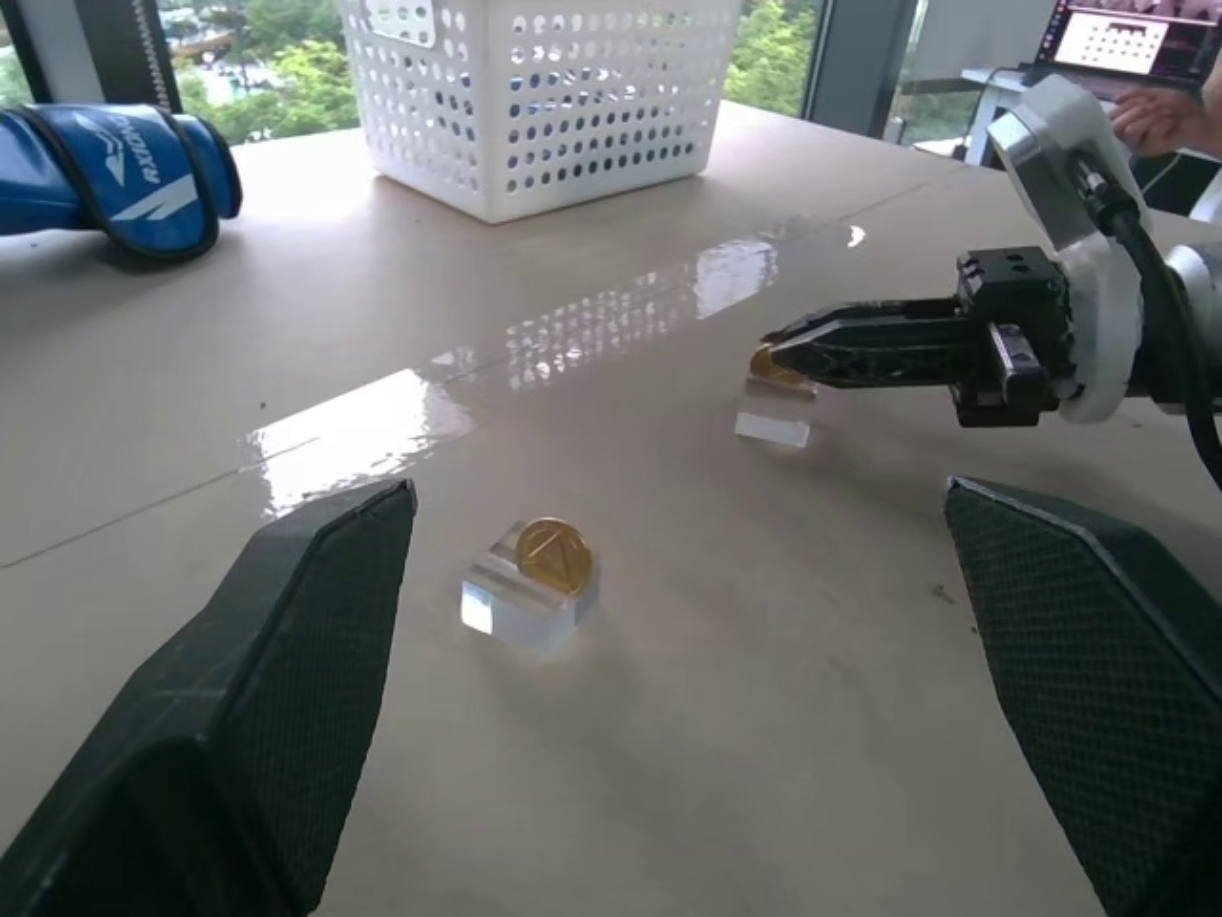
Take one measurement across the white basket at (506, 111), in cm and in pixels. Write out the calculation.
True span ≈ 25.7 cm
Endpoints: (359, 111), (716, 111)
Span in pixels = 716 − 359 = 357 px
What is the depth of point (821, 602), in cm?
22.8
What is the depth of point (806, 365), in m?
0.285
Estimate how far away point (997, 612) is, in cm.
8.8
